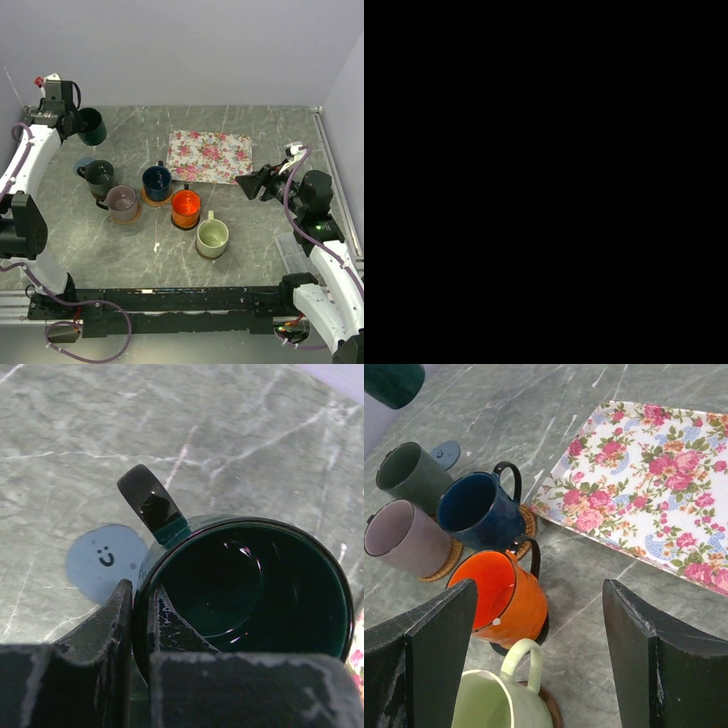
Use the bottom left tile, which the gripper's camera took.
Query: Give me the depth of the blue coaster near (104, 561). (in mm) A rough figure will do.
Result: About 334 mm.
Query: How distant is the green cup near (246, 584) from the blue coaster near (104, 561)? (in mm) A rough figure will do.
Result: About 185 mm.
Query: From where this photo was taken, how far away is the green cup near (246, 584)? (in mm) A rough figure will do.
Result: About 191 mm.
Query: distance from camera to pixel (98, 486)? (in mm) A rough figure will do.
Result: About 334 mm.
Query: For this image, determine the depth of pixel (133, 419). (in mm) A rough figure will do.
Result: About 341 mm.
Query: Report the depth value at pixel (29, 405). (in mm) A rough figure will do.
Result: About 317 mm.
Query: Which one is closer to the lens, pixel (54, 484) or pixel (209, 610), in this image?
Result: Pixel (209, 610).
